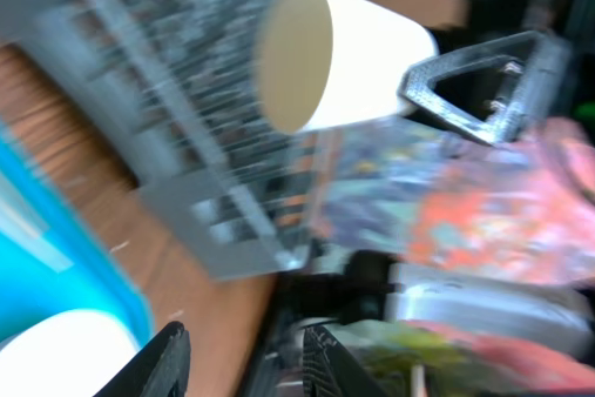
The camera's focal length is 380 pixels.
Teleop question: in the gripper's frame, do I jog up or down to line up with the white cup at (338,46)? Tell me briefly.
Go up.

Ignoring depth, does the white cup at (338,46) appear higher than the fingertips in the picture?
Yes.

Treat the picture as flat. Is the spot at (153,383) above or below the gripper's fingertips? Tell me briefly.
The spot at (153,383) appears below the gripper's fingertips in the picture.

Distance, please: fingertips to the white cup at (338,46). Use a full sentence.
From the fingertips, the distance to the white cup at (338,46) comes to 13.9 cm.

